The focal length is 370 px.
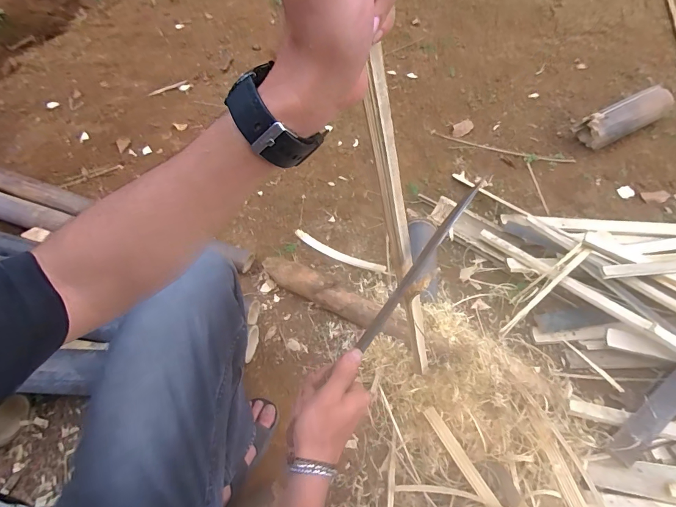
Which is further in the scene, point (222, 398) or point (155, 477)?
point (222, 398)

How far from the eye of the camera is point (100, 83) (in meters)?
1.406

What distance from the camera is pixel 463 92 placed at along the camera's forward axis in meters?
1.394

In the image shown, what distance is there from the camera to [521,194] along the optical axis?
1102 millimetres

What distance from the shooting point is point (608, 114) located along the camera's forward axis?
113.3 cm

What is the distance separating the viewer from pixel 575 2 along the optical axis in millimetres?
1617

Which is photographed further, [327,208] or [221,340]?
[327,208]

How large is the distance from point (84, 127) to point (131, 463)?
123.2 cm

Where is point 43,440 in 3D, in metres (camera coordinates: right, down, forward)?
(-0.580, 0.369, 0.726)

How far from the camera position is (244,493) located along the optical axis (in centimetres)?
66.3

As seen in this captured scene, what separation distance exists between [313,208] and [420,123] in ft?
1.751

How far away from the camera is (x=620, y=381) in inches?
30.97

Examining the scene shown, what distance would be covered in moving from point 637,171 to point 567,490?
100.4 centimetres

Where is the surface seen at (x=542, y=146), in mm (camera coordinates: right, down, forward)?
(671, -351, 1212)

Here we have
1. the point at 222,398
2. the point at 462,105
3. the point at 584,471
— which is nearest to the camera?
the point at 222,398

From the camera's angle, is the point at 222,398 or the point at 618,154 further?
the point at 618,154

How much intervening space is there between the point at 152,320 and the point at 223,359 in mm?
99

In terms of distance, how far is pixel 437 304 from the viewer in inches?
33.81

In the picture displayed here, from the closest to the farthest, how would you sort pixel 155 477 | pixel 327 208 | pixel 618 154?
pixel 155 477, pixel 327 208, pixel 618 154

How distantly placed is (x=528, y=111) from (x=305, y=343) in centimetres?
110.7

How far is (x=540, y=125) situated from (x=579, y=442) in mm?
998

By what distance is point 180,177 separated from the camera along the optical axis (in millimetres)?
238

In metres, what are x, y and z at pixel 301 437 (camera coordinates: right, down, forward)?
(-0.036, 0.178, 0.357)
